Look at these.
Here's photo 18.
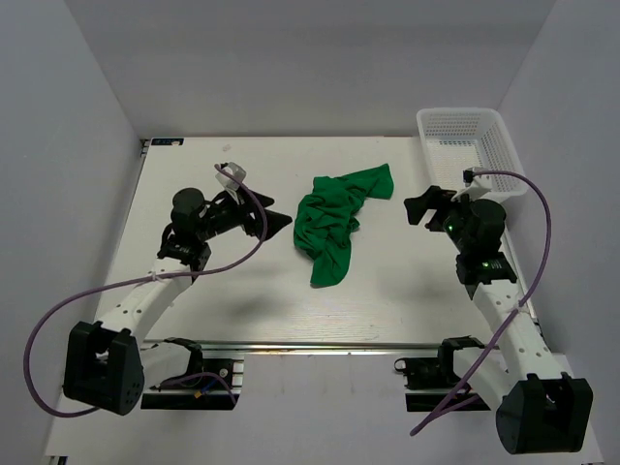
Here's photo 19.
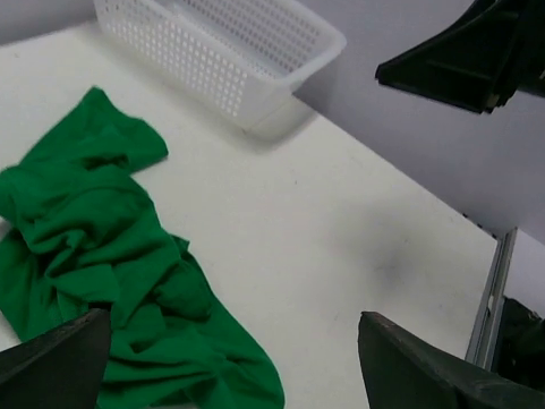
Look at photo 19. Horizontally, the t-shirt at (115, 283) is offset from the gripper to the left.
